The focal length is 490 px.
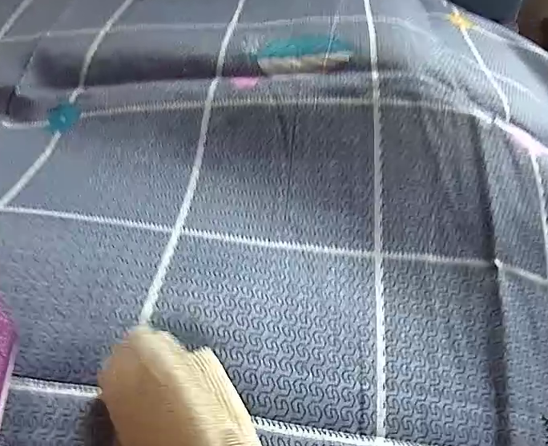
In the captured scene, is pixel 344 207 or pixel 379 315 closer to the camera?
pixel 379 315

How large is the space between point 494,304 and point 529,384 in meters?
0.045

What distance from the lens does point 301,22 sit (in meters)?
0.372

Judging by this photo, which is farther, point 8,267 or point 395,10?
point 395,10

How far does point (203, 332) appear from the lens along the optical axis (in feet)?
0.683

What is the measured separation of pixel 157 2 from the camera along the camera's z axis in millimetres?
420

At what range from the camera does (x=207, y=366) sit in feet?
0.525

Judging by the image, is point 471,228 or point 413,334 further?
point 471,228

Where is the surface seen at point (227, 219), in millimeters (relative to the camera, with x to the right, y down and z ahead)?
(-25, -2, 266)

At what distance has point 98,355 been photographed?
7.50 inches

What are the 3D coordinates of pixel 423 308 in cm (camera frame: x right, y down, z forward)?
(7.5, 4.0, 23.5)

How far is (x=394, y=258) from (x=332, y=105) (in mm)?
111

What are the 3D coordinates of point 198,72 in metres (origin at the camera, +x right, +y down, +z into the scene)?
(-0.052, -0.111, 0.343)

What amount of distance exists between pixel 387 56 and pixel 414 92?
3.9cm

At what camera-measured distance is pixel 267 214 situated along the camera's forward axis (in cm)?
27.1

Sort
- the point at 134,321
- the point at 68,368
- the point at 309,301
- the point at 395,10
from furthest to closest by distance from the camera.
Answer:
the point at 395,10 > the point at 309,301 > the point at 134,321 > the point at 68,368

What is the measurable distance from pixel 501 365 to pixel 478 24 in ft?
1.261

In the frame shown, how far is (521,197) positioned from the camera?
270 mm

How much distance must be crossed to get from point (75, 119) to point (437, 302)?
26.2 centimetres

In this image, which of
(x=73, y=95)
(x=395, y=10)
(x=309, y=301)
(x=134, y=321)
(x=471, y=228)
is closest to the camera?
(x=134, y=321)

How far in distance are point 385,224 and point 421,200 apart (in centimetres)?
2.6

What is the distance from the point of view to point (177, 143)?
304 millimetres

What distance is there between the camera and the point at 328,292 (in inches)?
9.26
